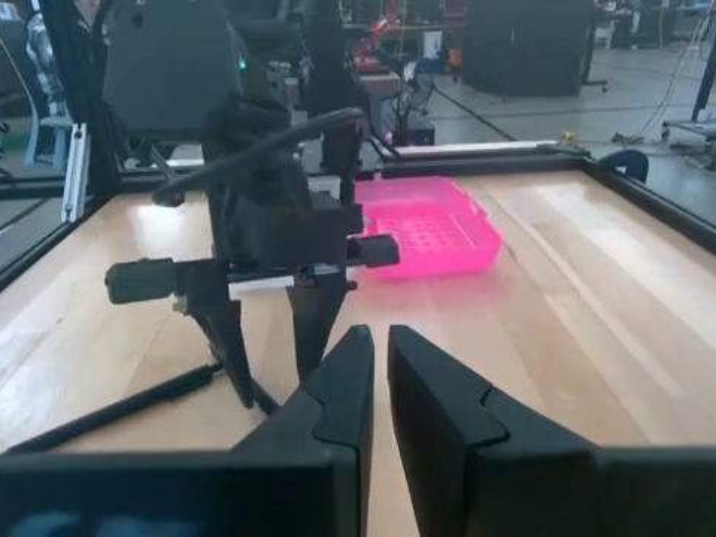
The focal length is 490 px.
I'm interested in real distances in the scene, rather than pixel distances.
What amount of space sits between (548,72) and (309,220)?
5258mm

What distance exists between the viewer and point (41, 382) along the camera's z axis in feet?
1.056

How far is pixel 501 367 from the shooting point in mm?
328

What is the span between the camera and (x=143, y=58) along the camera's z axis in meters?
0.199

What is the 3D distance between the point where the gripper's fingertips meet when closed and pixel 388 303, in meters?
0.294

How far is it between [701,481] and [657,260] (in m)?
0.504

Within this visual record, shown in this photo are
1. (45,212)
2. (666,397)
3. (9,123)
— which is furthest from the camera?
(9,123)

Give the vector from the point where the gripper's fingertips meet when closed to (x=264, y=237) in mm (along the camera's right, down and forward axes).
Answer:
(-56, -34, 138)

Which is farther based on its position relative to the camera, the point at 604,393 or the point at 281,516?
the point at 604,393

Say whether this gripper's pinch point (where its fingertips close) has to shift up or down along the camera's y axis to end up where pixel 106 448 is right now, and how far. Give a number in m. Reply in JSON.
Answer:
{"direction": "down", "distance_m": 0.086}

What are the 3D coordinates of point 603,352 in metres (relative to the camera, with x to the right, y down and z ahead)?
(0.171, 0.059, 0.339)

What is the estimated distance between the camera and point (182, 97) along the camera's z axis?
20.2 cm

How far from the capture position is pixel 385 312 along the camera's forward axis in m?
0.391

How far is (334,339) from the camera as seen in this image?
14.15 inches

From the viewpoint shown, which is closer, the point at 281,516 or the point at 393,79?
the point at 281,516

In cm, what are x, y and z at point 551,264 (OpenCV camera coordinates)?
(18.3, -0.4, 46.0)

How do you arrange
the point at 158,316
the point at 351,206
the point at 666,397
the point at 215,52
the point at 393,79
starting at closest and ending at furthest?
1. the point at 215,52
2. the point at 351,206
3. the point at 666,397
4. the point at 158,316
5. the point at 393,79

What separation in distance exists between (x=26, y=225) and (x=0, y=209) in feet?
0.440

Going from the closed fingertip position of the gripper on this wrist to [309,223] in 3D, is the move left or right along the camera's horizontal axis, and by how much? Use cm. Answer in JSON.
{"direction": "left", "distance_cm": 3.2}

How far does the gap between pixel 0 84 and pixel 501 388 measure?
463.3 cm

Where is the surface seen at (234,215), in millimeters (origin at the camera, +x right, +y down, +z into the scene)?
(-68, -29, 260)

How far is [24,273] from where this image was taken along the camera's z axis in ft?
1.556

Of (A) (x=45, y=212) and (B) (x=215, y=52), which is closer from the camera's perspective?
(B) (x=215, y=52)

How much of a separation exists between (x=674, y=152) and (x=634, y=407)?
13.456ft

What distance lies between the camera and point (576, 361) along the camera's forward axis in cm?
33.1

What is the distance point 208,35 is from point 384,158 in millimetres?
547

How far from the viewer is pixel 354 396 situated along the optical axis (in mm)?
68
